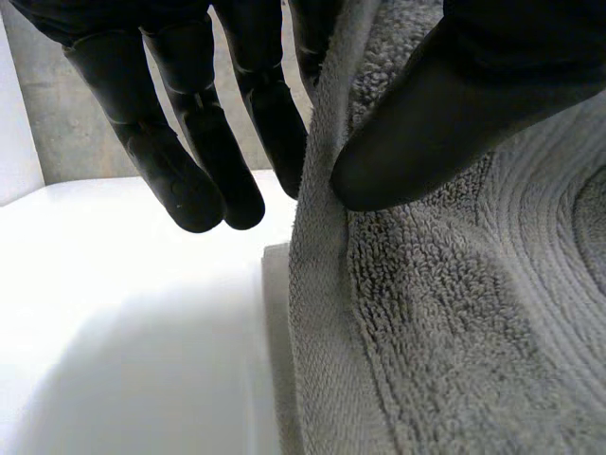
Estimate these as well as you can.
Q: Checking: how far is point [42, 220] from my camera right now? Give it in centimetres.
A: 38.1 centimeters
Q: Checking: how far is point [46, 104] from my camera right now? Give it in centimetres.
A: 52.3 centimeters
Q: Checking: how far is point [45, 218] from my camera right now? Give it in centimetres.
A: 38.8 centimeters
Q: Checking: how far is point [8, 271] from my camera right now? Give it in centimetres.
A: 27.4 centimeters
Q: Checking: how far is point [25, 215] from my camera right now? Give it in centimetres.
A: 39.7 centimeters
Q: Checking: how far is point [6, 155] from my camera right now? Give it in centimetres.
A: 45.5 centimeters
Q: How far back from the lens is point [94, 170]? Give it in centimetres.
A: 56.3 centimeters
